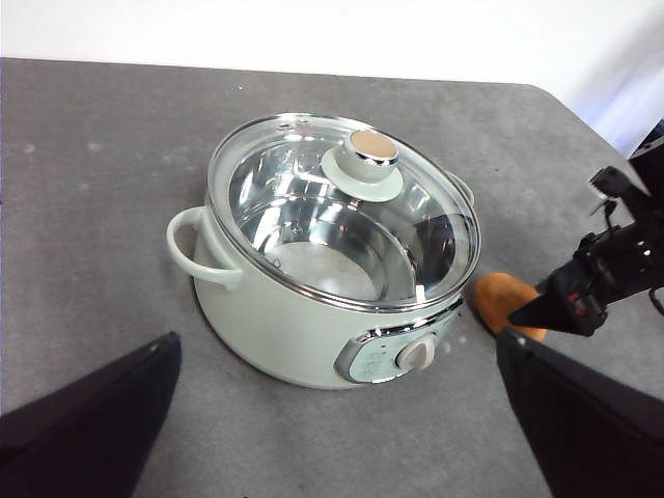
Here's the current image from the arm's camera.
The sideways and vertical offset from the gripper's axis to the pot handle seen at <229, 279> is 79 millimetres to the left and 67 millimetres down.
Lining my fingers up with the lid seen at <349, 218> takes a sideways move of 10 millimetres to the right.
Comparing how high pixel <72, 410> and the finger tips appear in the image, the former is lower.
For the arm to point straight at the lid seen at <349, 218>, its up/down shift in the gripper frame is 74 millimetres down.
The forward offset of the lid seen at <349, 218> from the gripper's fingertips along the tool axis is 374 millimetres.
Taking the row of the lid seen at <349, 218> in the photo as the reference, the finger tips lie below it.
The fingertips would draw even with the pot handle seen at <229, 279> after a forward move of 196 millimetres.
